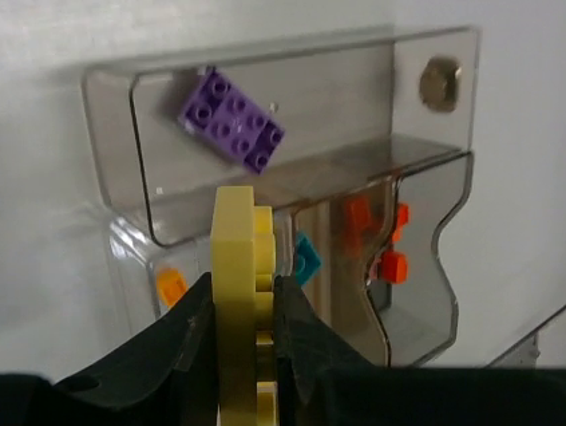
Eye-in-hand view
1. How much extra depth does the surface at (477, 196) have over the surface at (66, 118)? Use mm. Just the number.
246
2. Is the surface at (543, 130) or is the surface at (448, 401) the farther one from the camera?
surface at (543, 130)
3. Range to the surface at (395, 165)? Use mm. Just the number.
330
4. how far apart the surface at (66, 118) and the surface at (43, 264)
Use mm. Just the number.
75
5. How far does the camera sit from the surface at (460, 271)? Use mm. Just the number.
518
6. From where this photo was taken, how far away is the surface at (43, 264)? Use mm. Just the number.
263
